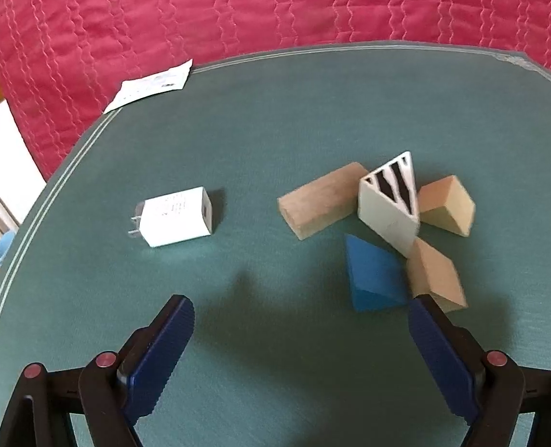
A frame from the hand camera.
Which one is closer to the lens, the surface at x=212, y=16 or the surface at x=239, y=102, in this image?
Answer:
The surface at x=239, y=102
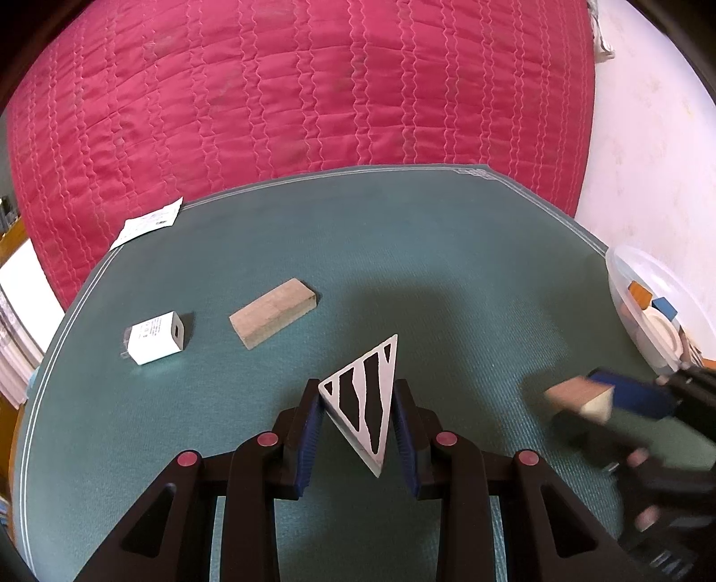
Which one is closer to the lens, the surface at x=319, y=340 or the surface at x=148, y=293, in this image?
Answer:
The surface at x=319, y=340
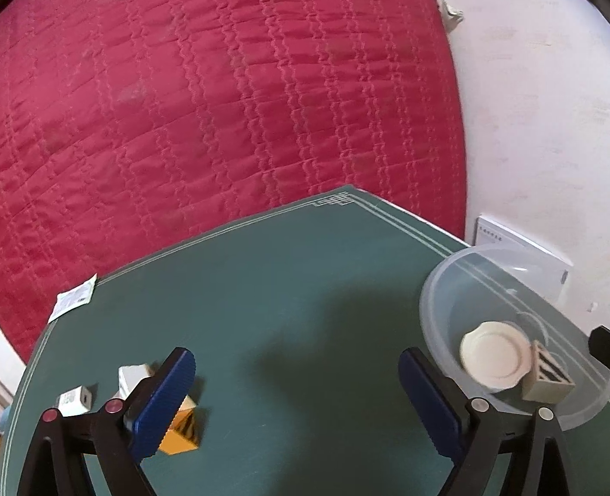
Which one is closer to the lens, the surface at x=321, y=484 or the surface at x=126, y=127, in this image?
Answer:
The surface at x=321, y=484
